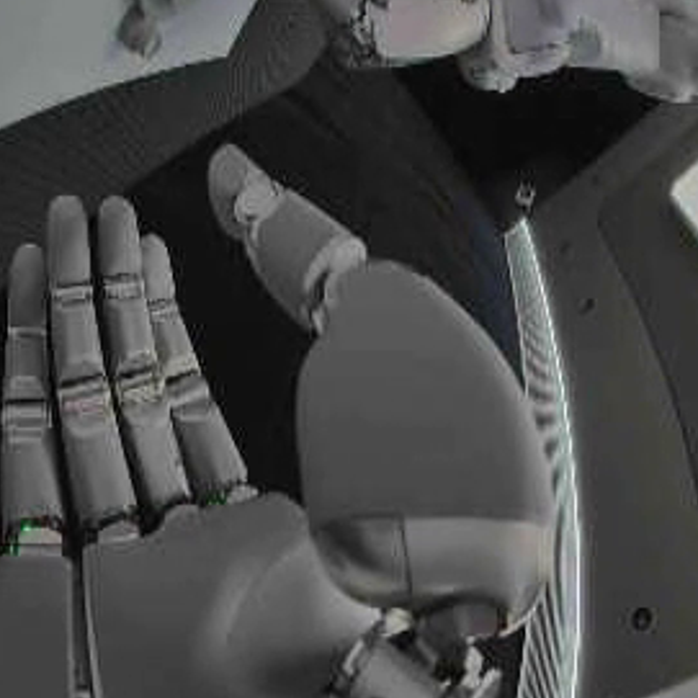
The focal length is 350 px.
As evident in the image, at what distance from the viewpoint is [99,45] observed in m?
0.12

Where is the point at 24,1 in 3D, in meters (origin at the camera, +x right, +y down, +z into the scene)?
(-0.120, -0.109, 0.063)

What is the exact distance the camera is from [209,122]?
0.38 m

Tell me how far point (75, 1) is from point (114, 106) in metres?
0.10

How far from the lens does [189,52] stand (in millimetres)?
215

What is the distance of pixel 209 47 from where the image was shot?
23.7cm

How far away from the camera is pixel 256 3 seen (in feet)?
0.82

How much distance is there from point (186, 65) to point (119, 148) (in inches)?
3.26

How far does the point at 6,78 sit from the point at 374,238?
3.978 ft

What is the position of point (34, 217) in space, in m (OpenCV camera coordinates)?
(-0.221, -0.072, 0.168)

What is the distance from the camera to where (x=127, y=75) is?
16.3 centimetres

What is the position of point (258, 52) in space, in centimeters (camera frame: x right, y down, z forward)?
(-9.8, -29.3, 35.1)

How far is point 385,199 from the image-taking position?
1377 millimetres

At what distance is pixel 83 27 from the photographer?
102 mm

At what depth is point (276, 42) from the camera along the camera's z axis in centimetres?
37.6
